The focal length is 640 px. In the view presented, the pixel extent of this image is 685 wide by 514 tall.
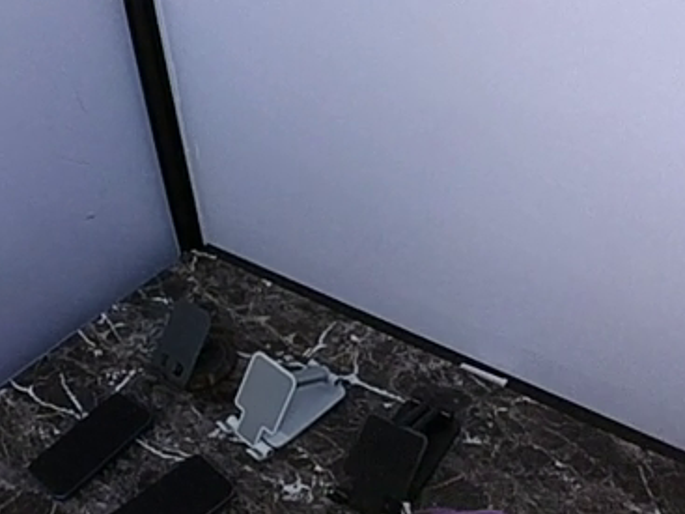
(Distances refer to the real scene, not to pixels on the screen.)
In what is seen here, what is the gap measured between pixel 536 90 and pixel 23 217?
2.070 feet

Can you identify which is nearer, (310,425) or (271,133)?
(310,425)

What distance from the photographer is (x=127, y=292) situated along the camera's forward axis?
951mm

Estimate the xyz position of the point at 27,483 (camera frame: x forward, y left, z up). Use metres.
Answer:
(0.612, 0.340, -0.252)

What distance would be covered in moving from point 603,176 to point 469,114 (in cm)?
14.4

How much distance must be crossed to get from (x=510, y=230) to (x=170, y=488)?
17.23 inches

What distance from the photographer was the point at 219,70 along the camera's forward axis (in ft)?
2.58

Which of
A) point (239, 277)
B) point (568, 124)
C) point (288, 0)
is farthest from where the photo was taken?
point (239, 277)

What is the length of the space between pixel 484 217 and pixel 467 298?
11.2 centimetres

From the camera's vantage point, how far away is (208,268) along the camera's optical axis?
3.034ft

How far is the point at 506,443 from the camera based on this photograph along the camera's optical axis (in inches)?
25.44

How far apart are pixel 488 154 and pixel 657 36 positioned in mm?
211

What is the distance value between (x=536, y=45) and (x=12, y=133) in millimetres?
605

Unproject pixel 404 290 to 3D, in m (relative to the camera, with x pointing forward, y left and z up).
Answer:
(0.788, -0.076, -0.041)

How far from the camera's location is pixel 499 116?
23.32 inches

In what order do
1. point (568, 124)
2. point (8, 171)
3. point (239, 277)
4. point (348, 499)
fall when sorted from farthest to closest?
point (239, 277), point (8, 171), point (348, 499), point (568, 124)

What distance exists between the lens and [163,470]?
631 millimetres

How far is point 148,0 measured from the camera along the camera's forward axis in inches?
30.72

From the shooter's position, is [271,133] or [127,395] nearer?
[127,395]

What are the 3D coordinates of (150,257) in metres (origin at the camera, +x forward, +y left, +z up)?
(0.967, 0.299, 0.000)

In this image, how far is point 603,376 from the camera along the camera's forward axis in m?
0.66

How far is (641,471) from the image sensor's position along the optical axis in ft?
1.97

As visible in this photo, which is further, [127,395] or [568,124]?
[127,395]
